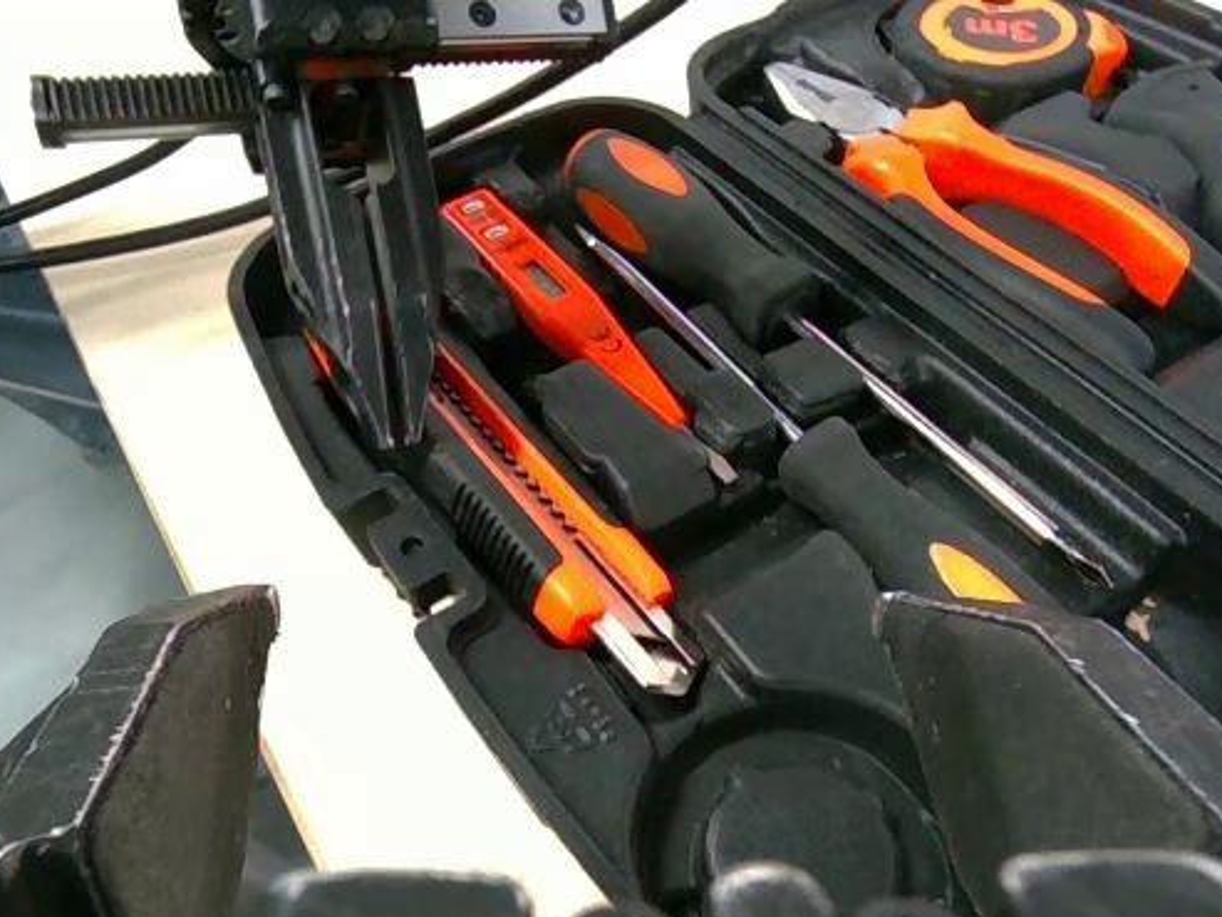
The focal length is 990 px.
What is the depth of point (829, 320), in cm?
24.1
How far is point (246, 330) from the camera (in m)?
0.235
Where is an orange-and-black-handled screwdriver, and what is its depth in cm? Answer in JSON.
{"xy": [561, 308], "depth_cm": 24.2}
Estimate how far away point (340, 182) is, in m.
0.209
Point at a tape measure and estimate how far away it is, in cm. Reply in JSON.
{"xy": [997, 55], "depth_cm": 27.6}
